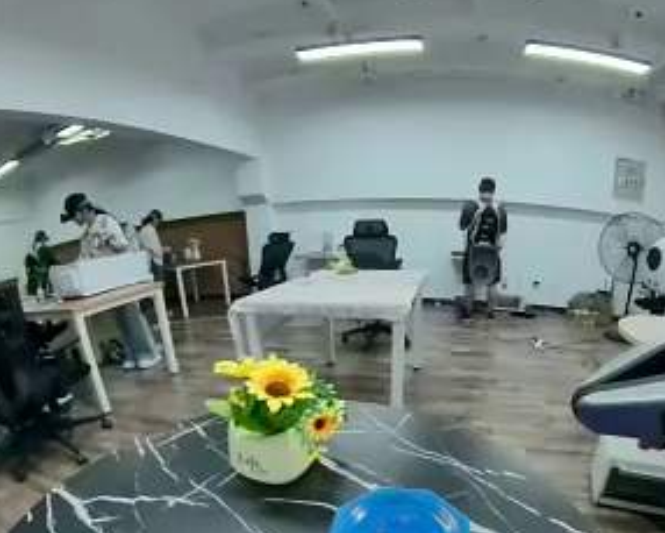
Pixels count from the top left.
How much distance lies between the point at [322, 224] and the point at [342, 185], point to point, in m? 0.61 m.
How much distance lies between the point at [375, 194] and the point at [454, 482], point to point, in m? 4.69 m.
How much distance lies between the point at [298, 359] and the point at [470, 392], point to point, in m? 1.52 m.
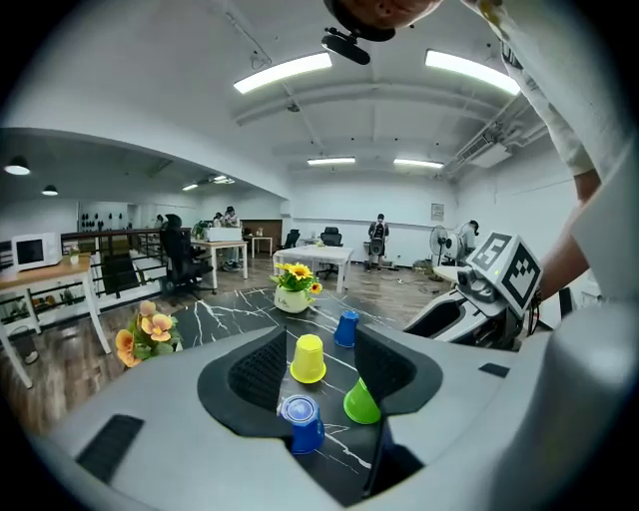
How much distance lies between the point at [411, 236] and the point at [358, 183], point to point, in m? 2.44 m.
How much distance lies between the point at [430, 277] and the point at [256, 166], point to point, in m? 5.59 m.
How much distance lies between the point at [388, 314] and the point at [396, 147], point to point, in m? 4.57 m.
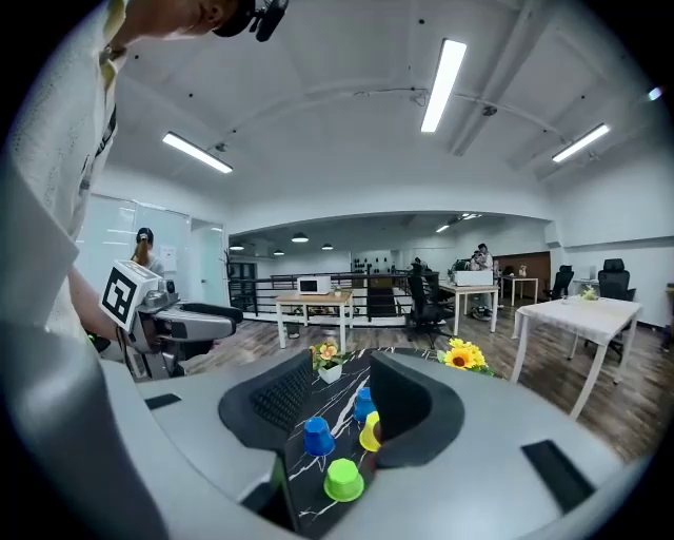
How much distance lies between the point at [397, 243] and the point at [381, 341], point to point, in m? 3.81 m.
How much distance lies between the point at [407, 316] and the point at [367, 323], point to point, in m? 0.79 m.
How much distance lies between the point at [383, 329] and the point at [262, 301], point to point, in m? 3.22 m.
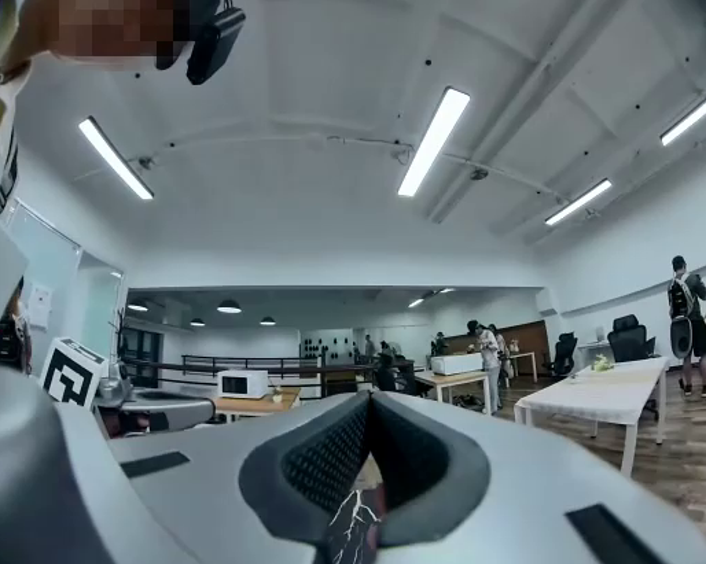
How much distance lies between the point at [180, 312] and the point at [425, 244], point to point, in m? 5.83 m.
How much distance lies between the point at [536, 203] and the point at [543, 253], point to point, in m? 1.49 m.
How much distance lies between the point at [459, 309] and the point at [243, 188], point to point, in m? 5.67 m.
